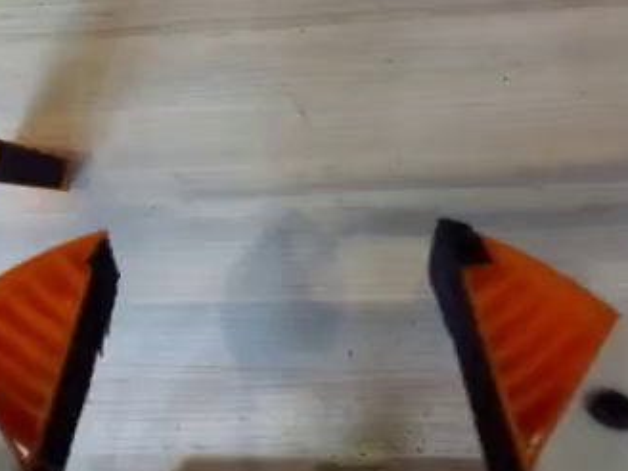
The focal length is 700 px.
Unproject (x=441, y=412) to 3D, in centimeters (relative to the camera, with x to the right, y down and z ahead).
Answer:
(6.6, 9.3, 37.4)

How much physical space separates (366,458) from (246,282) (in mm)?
113

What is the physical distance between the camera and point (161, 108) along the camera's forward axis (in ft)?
1.286

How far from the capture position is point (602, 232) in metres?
0.377

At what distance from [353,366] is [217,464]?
0.298 feet

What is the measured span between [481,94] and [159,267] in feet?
0.651

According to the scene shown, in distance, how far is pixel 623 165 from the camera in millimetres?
378

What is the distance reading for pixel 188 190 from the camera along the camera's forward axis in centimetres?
38.8

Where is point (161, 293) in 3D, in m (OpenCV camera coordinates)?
(-0.085, 0.033, 0.385)

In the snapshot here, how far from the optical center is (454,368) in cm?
37.5

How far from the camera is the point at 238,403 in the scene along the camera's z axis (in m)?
0.379

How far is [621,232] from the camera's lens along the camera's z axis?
1.234 ft

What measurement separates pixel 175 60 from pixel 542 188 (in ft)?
0.697

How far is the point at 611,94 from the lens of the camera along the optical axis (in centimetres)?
38.1

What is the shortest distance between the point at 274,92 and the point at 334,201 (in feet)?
0.228

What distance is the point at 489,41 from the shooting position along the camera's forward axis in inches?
15.20

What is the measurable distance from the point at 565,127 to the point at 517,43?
52mm

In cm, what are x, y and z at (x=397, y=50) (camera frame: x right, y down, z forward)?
(4.5, -10.1, 38.8)
